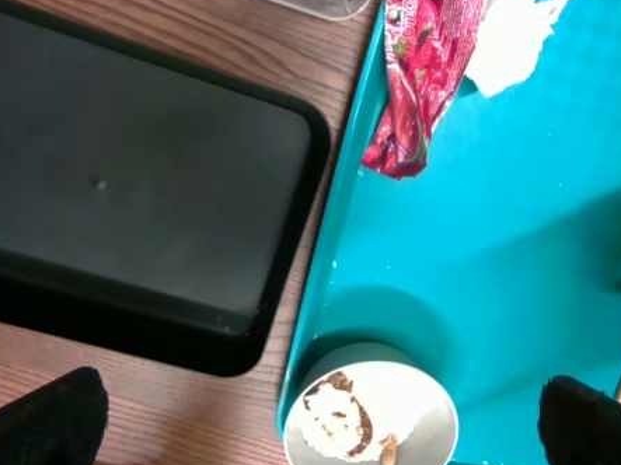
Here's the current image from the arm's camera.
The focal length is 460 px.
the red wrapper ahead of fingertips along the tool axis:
0.213 m
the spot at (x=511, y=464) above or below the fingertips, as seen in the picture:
below
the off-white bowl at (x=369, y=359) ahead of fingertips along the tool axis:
0.170 m
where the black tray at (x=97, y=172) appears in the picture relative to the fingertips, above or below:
above
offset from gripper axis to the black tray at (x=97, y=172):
0.148 m to the left, 0.023 m down
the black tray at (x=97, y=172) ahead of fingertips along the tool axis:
0.210 m
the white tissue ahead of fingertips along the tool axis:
0.206 m
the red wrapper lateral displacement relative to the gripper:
0.061 m to the right
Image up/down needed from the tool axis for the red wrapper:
up
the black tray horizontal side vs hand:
left
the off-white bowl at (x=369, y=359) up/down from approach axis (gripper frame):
0.142 m down
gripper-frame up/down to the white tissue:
0.068 m up
